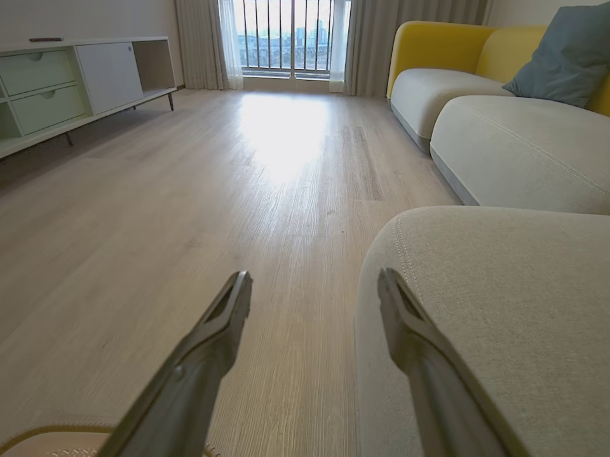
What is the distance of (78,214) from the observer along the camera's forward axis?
43.77 inches

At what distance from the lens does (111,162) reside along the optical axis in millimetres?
1538

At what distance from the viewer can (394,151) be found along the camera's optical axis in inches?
69.05

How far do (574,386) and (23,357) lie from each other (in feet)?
2.874

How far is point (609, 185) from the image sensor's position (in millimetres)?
581

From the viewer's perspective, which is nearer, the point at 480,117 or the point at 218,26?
the point at 480,117

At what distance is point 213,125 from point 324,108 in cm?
100.8

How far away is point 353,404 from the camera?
0.555 metres

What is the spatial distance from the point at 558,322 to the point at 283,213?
947mm

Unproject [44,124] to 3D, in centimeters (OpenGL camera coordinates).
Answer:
(-111.0, 44.3, -133.2)

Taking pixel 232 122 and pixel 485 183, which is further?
pixel 232 122

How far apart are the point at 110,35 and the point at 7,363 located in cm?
233.2

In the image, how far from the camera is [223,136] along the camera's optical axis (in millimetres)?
1936

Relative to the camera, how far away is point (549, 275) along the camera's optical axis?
0.997 feet

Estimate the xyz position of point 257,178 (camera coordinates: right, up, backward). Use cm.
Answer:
(-20.9, 22.3, -140.9)

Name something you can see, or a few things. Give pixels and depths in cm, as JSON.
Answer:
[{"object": "white low cabinet", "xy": [32, 89], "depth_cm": 124.9}, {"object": "seat", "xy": [540, 317], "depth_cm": 26.0}, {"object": "blue cushion", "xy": [572, 53], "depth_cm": 124.9}]

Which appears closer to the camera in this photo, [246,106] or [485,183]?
[485,183]

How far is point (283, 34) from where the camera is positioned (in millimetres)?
3334
